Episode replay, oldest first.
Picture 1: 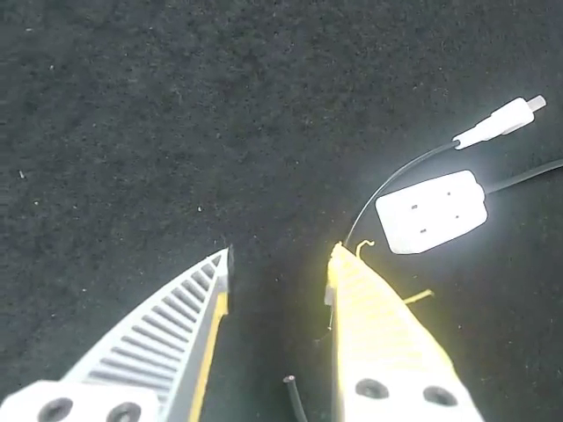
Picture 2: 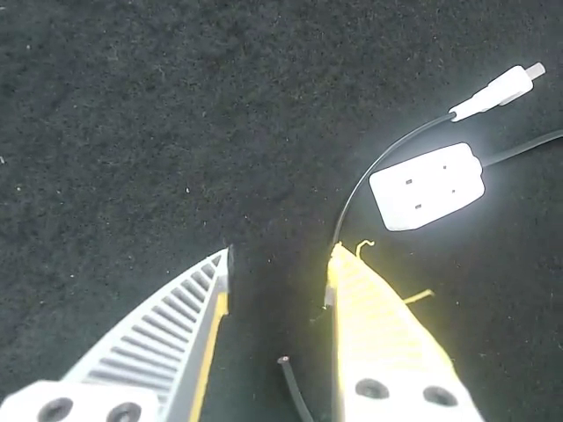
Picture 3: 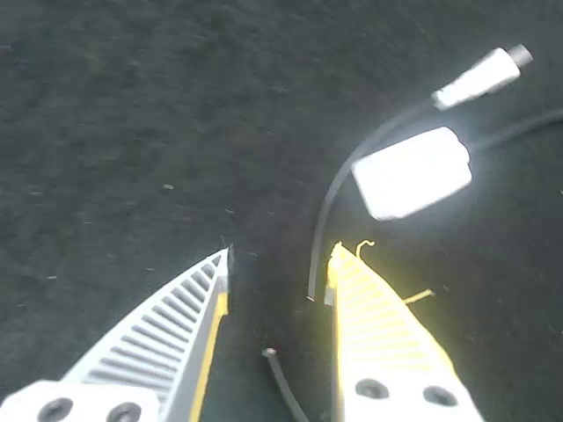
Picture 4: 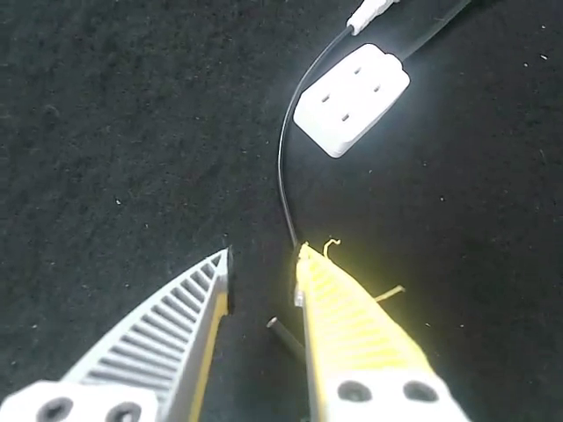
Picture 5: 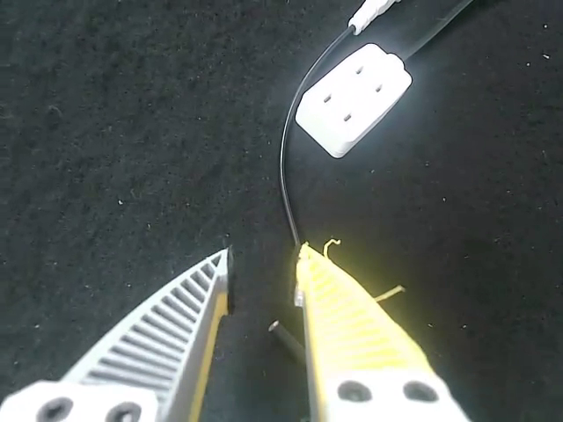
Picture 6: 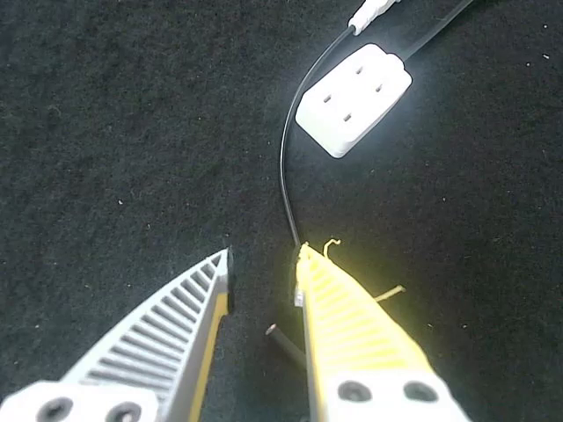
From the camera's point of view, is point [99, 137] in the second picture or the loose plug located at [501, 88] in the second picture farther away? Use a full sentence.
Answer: The loose plug located at [501, 88] in the second picture is more distant.
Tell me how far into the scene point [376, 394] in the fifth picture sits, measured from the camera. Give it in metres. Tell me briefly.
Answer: 0.075 metres.
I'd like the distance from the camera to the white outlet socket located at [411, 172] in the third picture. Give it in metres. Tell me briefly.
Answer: It's roughly 0.176 metres from the lens.
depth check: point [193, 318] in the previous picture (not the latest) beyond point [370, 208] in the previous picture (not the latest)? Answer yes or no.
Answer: No
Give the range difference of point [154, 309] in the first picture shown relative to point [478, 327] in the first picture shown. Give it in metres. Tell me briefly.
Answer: Looks like -0.102 metres.
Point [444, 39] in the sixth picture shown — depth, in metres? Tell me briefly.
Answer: It's about 0.210 metres away.
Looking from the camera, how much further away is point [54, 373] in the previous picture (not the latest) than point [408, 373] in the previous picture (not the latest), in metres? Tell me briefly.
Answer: By about 0.065 metres.
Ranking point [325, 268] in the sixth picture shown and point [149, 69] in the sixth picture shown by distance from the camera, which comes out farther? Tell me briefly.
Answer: It would be point [149, 69] in the sixth picture shown.
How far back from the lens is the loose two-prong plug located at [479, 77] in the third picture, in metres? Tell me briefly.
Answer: 0.198 metres from the camera.
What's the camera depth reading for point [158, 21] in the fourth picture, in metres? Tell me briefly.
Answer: It's 0.195 metres away.
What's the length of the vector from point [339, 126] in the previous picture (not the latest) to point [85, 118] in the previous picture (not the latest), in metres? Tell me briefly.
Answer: ~0.110 metres
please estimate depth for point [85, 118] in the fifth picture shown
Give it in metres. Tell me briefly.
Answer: It's 0.177 metres away.
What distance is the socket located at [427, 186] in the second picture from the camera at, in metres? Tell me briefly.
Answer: Around 0.177 metres.
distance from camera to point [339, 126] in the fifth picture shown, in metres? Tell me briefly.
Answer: It's about 0.166 metres away.
